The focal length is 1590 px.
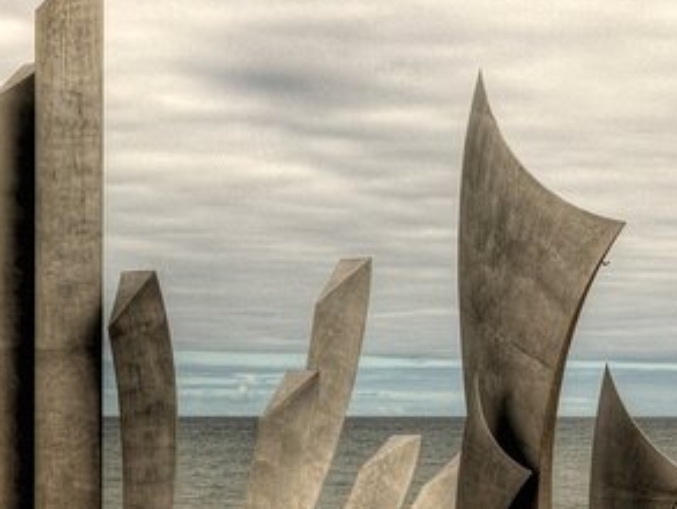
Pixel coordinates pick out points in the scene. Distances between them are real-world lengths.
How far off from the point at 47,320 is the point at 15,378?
31.3 inches

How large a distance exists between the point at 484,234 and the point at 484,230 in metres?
0.04

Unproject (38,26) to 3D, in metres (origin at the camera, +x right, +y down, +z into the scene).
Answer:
(-2.62, -1.99, 13.94)

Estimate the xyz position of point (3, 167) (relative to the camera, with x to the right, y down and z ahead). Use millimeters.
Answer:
(-3000, -779, 14211)

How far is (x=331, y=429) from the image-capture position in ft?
50.9

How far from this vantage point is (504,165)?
12.5 meters

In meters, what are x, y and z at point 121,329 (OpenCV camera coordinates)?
(-1.85, 0.64, 13.53)

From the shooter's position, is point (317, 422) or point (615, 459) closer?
point (615, 459)

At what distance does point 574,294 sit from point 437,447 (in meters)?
66.5

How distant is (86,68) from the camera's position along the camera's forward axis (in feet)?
45.4

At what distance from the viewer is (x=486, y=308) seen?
1257cm

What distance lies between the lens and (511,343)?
40.5 ft

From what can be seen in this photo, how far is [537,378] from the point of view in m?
12.1

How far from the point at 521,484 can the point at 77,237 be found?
442 cm

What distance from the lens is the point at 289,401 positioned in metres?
14.8

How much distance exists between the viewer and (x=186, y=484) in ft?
180

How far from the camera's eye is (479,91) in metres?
12.9

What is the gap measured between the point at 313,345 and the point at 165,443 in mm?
2495

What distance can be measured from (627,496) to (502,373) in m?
1.41

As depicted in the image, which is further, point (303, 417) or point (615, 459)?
point (303, 417)
